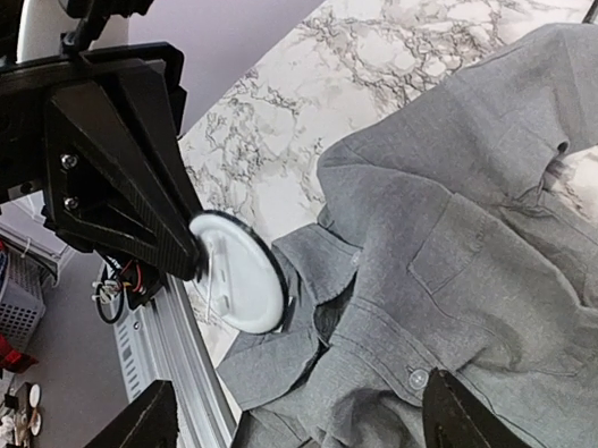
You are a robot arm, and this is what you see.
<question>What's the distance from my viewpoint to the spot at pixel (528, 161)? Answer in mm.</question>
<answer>The distance between the lens and the spot at pixel (528, 161) is 233 millimetres.</answer>
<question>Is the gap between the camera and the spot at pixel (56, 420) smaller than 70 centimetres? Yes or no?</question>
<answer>Yes</answer>
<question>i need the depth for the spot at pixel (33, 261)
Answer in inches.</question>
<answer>Seen from the camera, the spot at pixel (33, 261) lies at a depth of 25.9 inches.</answer>
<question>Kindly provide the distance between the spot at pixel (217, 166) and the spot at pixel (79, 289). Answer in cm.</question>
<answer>Between the spot at pixel (217, 166) and the spot at pixel (79, 289), the distance is 33.1 centimetres.</answer>
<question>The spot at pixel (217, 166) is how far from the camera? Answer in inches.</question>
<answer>The estimated depth of the spot at pixel (217, 166) from the camera is 19.9 inches.</answer>
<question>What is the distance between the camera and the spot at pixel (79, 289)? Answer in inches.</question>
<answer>The range from the camera to the spot at pixel (79, 289) is 23.0 inches.</answer>
